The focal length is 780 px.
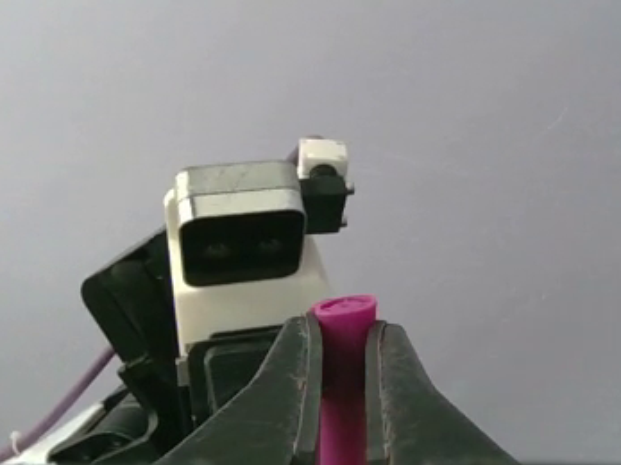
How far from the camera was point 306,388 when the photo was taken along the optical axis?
0.350ft

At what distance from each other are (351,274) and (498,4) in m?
0.29

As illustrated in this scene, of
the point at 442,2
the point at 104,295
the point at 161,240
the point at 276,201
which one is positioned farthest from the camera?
the point at 442,2

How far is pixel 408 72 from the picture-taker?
739 mm

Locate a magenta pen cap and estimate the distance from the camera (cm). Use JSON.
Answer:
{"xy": [344, 390], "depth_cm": 10.4}

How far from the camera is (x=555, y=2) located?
2.390ft

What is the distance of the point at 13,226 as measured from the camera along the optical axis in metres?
0.76

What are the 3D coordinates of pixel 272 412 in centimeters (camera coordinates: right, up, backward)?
(-0.4, -2.2, -9.6)

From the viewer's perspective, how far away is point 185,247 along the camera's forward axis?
25.9cm

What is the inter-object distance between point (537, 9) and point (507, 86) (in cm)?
7.8

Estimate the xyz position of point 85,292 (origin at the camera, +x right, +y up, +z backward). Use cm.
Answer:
(-10.3, -2.8, -36.4)

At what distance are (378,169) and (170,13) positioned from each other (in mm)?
244

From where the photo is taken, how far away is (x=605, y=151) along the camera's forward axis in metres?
0.74

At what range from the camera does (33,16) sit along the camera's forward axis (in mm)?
739

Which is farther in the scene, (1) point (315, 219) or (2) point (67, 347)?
(2) point (67, 347)

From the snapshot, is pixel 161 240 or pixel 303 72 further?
pixel 303 72

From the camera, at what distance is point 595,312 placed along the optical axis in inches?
29.97

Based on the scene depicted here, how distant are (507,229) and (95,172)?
15.84 inches
